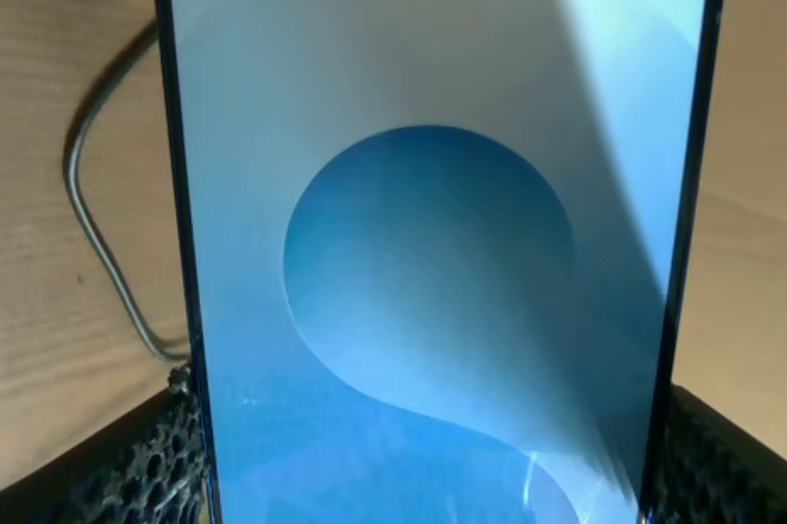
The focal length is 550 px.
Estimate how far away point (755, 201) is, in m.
0.682
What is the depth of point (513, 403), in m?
0.089
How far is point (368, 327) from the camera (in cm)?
8.6
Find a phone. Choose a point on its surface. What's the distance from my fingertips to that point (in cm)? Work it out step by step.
Where the fingertips would meet: pixel (428, 414), depth ≈ 9.5 cm
Phone: pixel (439, 70), depth ≈ 7.7 cm
Ahead = object depth − fingertip depth = 7.7 − 9.5 = -1.8 cm
Right of the fingertips ≈ 0.2 cm
Down from the fingertips ≈ -5.5 cm
Total distance = √(ahead² + right² + down²) = √((-1.8)² + 0.2² + (-5.5)²) = 5.8 cm
